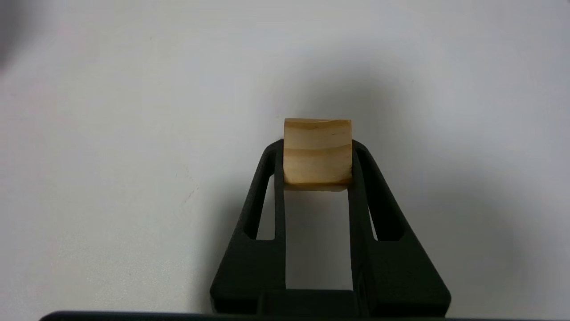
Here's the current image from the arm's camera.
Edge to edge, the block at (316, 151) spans 28 mm.
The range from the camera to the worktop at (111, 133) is 146 mm.
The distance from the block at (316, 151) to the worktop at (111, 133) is 105 mm.
